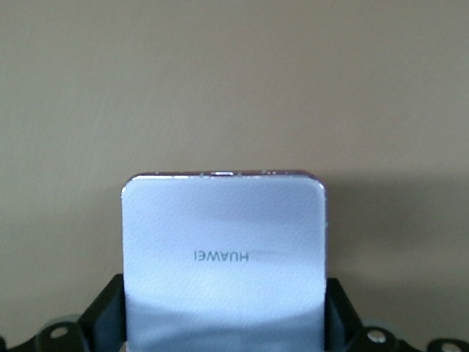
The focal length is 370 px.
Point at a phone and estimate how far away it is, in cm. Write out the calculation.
Pixel: (224, 249)
Edges: (124, 276), (325, 276)
Apparent size = 325 − 124 = 201 px
Actual size ≈ 7.1 cm
Distance from the camera = focal length × actual size / apparent size = 370 × 7.1 / 201 = 13.1 cm
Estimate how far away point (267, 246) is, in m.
0.128
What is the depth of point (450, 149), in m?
0.167
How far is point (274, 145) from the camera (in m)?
0.169
